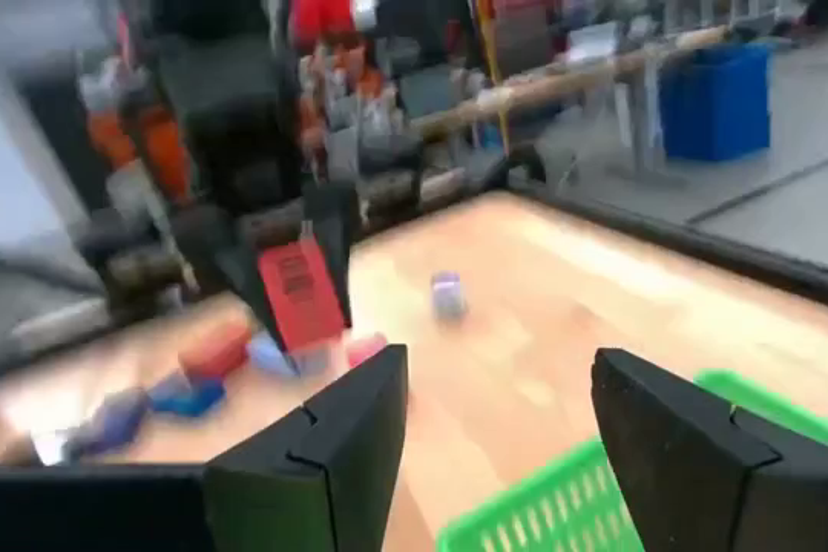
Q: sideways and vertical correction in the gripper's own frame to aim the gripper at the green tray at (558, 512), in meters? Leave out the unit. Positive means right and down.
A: [0.036, 0.113]
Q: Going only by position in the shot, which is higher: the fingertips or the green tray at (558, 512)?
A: the fingertips
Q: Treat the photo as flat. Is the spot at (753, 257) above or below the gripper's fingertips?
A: above
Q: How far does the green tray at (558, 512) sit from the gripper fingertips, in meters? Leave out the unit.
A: 0.138
